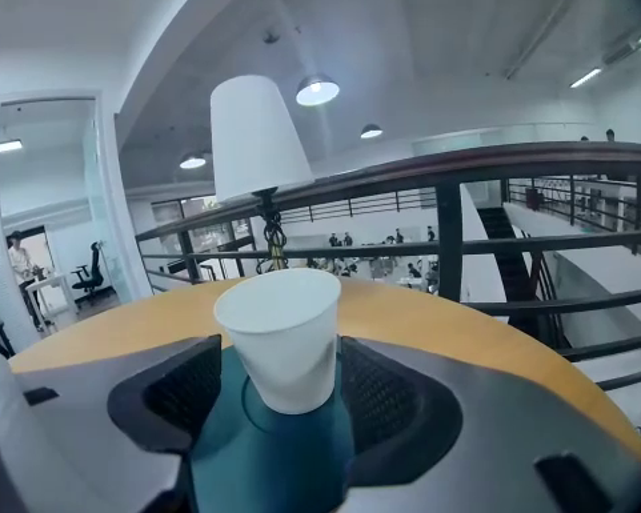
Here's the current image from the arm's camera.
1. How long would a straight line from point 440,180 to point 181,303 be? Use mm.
It comes to 710mm.
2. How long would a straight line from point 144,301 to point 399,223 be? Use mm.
It comes to 5717mm.
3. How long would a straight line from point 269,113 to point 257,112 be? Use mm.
It comes to 17mm.
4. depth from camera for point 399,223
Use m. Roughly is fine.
It's roughly 5.41m from the lens.
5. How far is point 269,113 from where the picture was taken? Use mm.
About 230mm from the camera.
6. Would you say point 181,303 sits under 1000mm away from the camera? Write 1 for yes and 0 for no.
1
